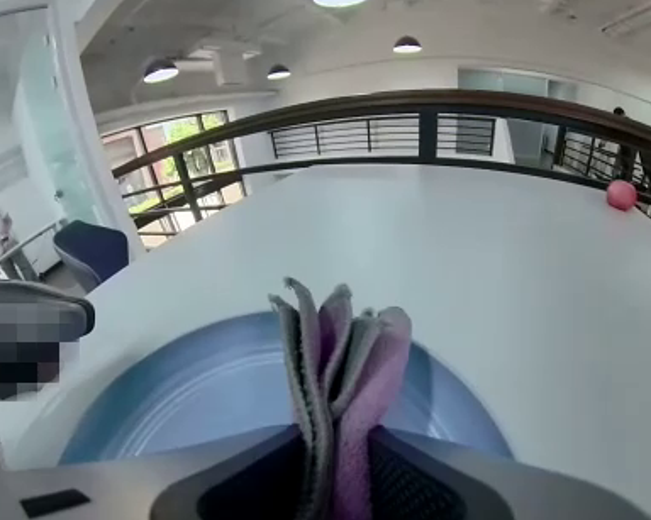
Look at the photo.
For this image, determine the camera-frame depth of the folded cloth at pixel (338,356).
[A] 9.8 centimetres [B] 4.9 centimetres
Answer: [A] 9.8 centimetres
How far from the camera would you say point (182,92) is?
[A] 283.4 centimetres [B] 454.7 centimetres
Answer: [B] 454.7 centimetres
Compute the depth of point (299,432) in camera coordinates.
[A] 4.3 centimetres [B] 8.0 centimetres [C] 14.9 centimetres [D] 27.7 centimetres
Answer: [B] 8.0 centimetres
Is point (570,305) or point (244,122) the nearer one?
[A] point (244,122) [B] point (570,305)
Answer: [B] point (570,305)
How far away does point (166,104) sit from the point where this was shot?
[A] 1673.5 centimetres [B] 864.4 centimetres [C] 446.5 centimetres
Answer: [C] 446.5 centimetres
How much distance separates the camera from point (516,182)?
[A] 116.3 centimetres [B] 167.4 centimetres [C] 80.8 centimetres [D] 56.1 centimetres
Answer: [D] 56.1 centimetres
